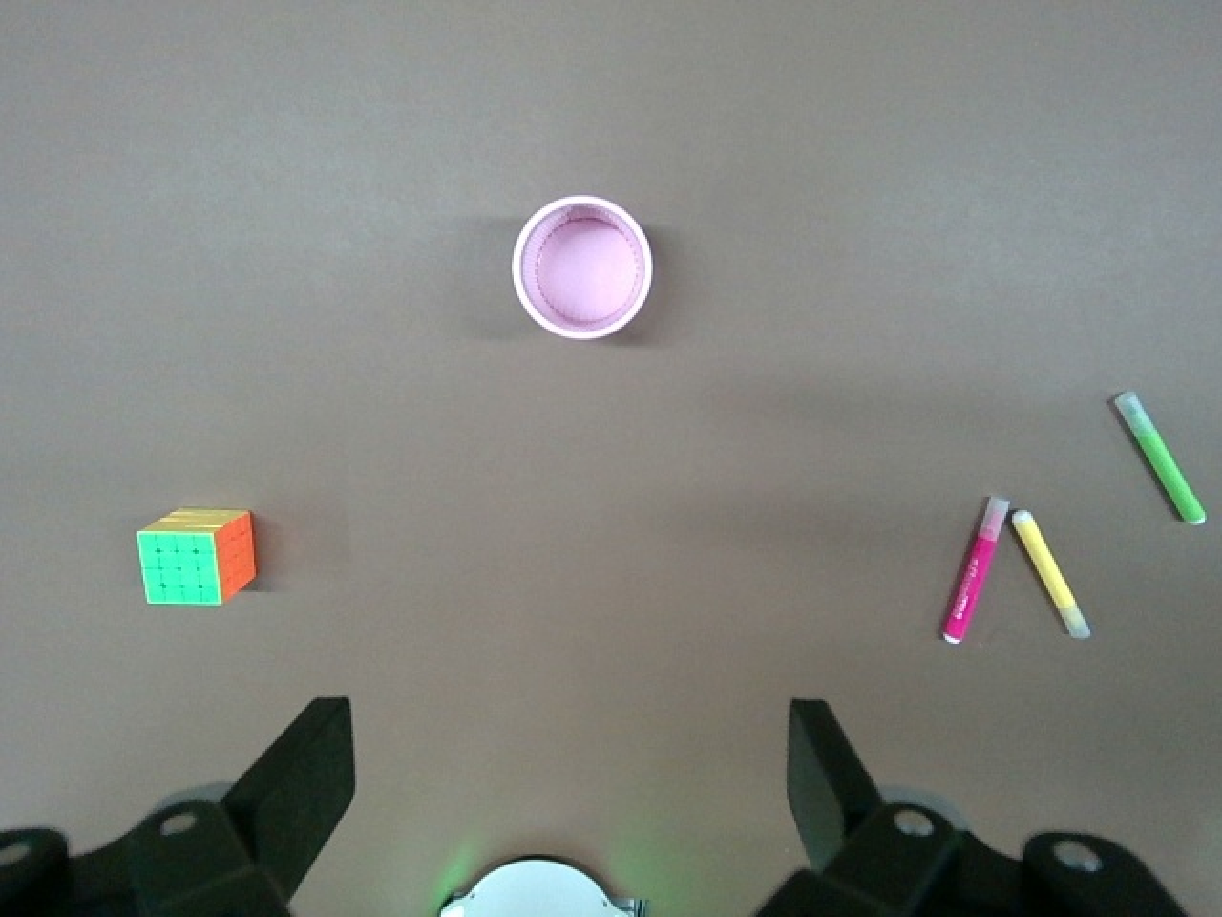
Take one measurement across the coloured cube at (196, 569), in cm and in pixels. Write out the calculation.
Actual size ≈ 7.7 cm
Edges: (196, 509), (196, 602)
Size in the image = 602 - 509 = 93 px
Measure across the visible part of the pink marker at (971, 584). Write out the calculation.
Actual size ≈ 13.0 cm
Edges: (951, 640), (1002, 498)
Size in the image = √((1002 - 951)² + (640 - 498)²) = 151 px
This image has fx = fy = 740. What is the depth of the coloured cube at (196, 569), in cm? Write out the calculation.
Distance = focal length · actual size / size in the image = 740 · 7.7 / 93 = 61.3 cm
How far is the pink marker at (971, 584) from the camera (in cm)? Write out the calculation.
Distance = focal length · actual size / size in the image = 740 · 13.0 / 151 = 63.7 cm
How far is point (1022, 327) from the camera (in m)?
0.581
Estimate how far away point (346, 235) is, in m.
0.560
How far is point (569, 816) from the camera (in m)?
0.689
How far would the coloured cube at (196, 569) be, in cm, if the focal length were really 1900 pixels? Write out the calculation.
Distance = focal length · actual size / size in the image = 1900 · 7.7 / 93 = 157.3 cm
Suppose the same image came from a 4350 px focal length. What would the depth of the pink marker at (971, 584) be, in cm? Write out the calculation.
Distance = focal length · actual size / size in the image = 4350 · 13.0 / 151 = 374.5 cm
